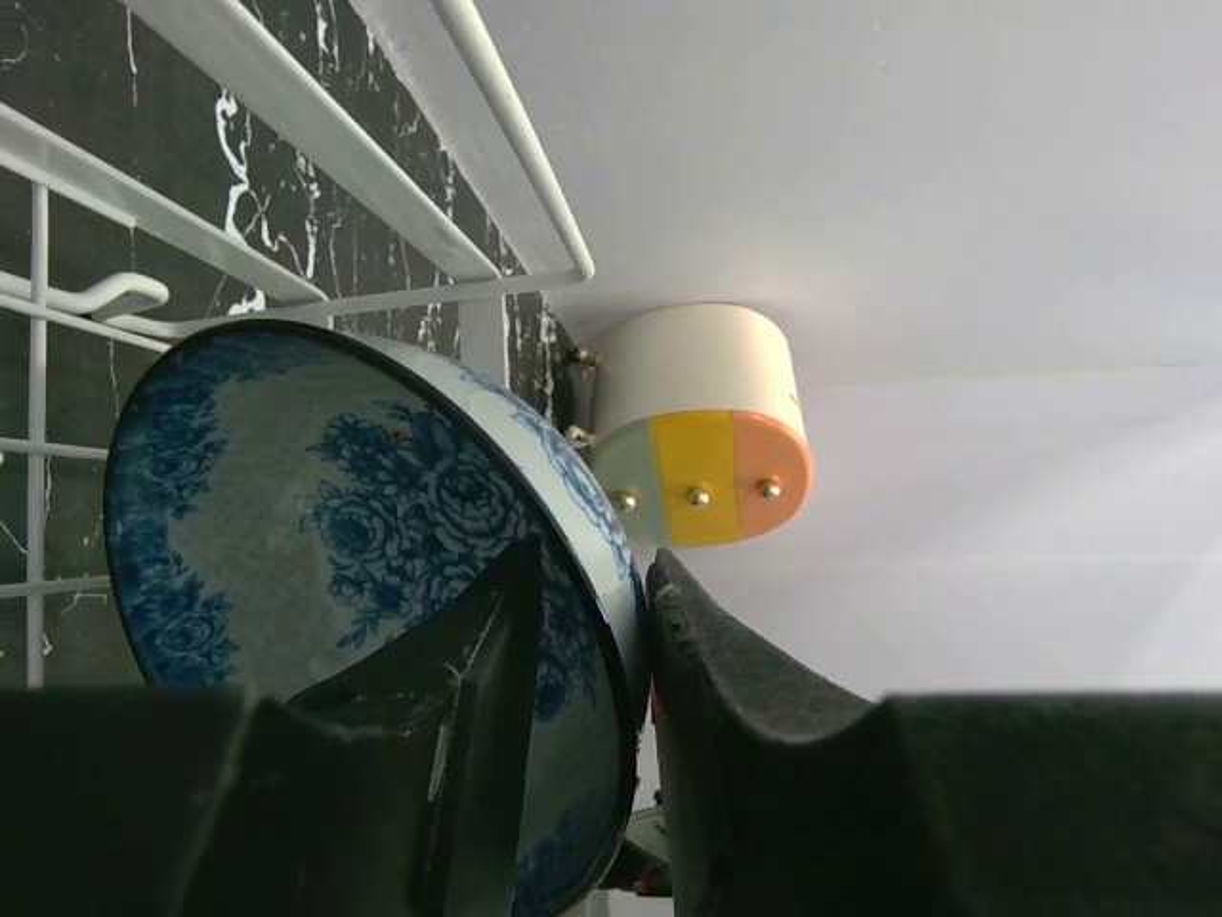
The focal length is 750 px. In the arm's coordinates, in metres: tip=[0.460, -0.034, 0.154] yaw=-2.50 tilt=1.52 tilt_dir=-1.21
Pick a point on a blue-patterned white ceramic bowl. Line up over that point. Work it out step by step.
Blue-patterned white ceramic bowl: pixel (312, 482)
Going straight down, the gripper lands at: (150, 577)
Gap right in the picture ≈ -0.003 m
Gap up in the picture ≈ 0.020 m
Picture right, in the arm's axes = (cos(yaw), sin(yaw)) = (cos(-2.50), sin(-2.50)) = (-0.801, -0.598)
Picture up, in the arm's axes = (-sin(yaw), cos(yaw)) = (0.598, -0.801)
Move = gap right × picture right + gap up × picture up = -0.003 × (-0.801, -0.598) + 0.020 × (0.598, -0.801) = (0.014, -0.014) m
Goal = tip + move = (0.460, -0.034) + (0.014, -0.014) = (0.474, -0.048) m
Length of the move = √(0.014² + (-0.014)²) = 0.01980 m
Lined up to begin with (within 0.02 m)? 0.01980 < 0.02, so yes
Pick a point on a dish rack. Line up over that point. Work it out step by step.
Dish rack: pixel (218, 37)
Going straight down, the gripper lands at: (150, 577)
Gap right in the picture ≈ -0.081 m, after correcting for the viewing angle (in raw pixels, the point is right of the landing spot)
Gap up in the picture ≈ 0.054 m
Picture right, in the arm's axes = (cos(yaw), sin(yaw)) = (cos(-2.50), sin(-2.50)) = (-0.801, -0.598)
Picture up, in the arm's axes = (-sin(yaw), cos(yaw)) = (0.598, -0.801)
Move = gap right × picture right + gap up × picture up = -0.081 × (-0.801, -0.598) + 0.054 × (0.598, -0.801) = (0.097, 0.005) m
Goal = tip + move = (0.460, -0.034) + (0.097, 0.005) = (0.557, -0.029) m
Length of the move = √(0.097² + 0.005²) = 0.097 m
Lined up to begin with (within 0.02 m)? 0.097 ≥ 0.02, so no
